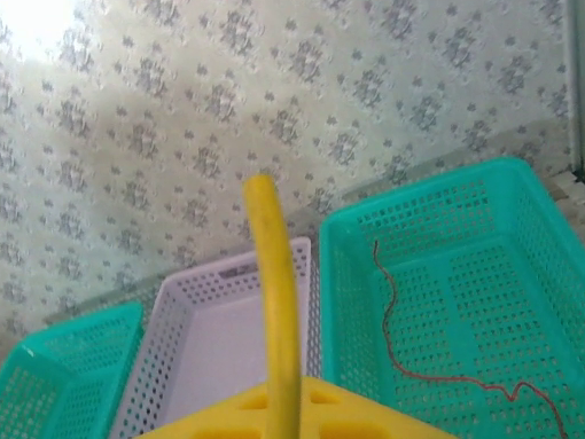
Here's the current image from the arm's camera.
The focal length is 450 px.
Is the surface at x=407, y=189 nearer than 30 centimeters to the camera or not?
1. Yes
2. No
2
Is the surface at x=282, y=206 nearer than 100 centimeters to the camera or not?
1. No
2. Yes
2
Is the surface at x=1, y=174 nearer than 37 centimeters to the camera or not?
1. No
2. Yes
1
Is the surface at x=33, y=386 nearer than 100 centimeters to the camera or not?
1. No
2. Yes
2
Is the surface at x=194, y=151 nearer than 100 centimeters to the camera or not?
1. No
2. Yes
2
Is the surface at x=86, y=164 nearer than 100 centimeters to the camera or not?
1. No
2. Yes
2
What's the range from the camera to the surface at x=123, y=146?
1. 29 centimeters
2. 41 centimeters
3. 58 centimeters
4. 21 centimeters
3
